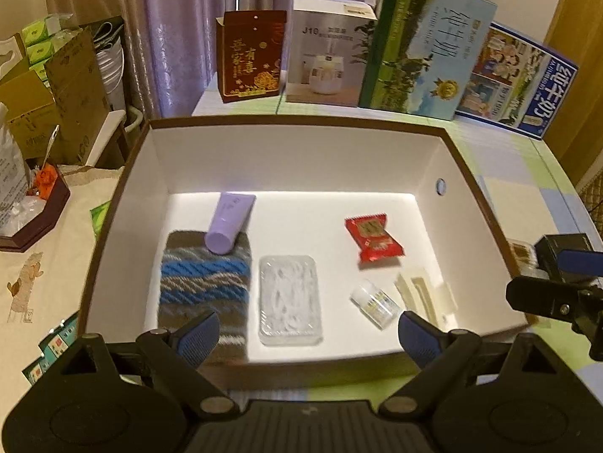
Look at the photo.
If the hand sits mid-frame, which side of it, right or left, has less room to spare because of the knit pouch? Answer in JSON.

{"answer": "left"}

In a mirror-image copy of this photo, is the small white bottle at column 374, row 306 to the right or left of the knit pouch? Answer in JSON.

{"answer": "left"}

